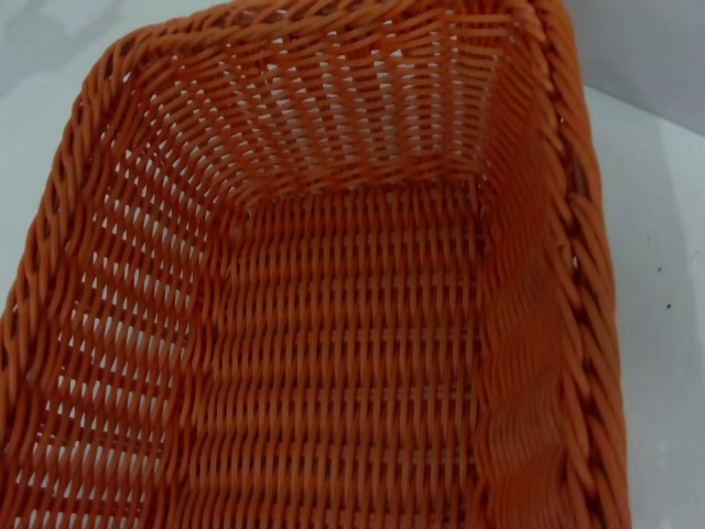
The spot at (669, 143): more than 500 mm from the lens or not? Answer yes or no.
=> No
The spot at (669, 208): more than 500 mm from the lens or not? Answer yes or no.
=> No
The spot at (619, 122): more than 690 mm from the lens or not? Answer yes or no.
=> No
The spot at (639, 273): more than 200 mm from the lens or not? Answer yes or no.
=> Yes
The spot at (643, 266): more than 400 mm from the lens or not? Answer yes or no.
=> No
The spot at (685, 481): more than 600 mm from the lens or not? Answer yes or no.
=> No
